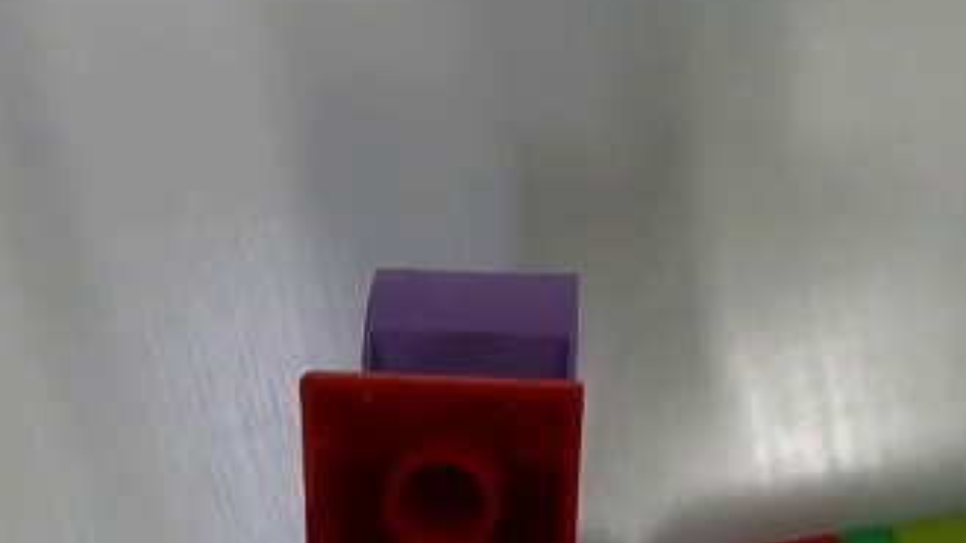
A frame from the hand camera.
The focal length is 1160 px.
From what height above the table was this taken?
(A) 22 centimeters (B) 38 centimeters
A
